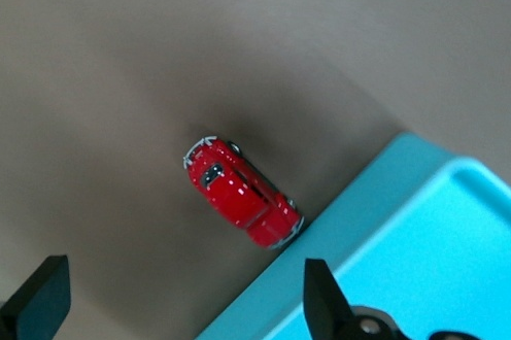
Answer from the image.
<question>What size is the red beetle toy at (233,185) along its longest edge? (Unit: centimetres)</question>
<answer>11.2 centimetres</answer>
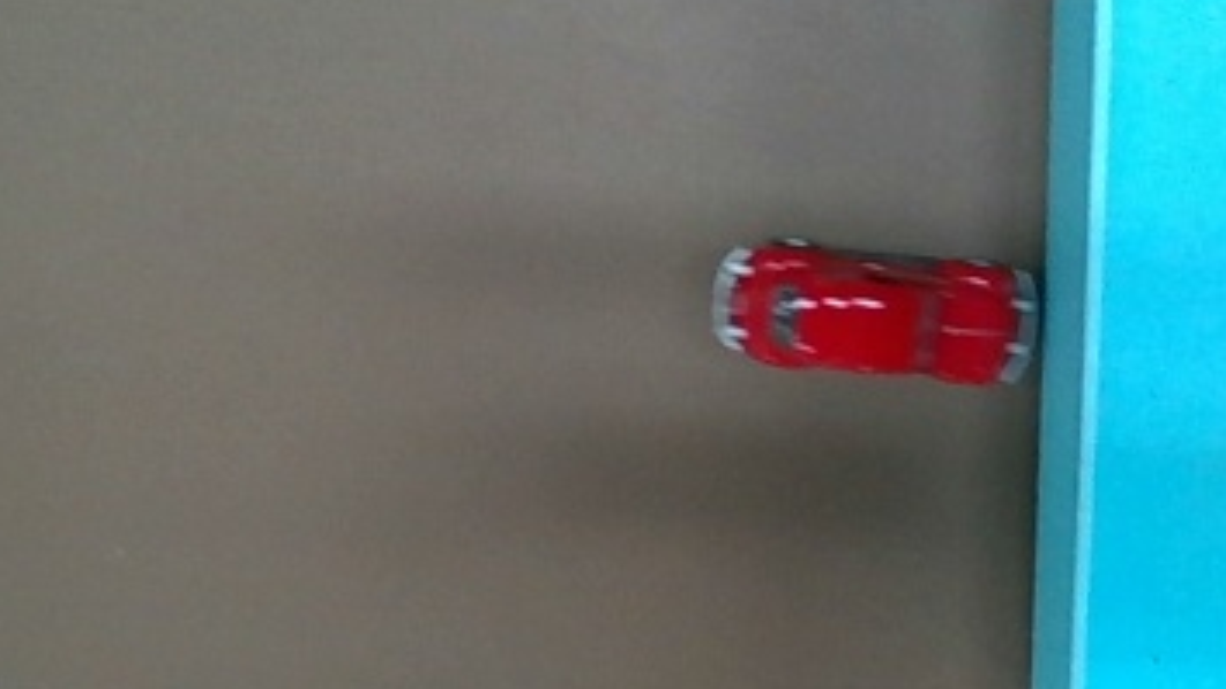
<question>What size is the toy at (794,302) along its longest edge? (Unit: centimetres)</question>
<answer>11.7 centimetres</answer>
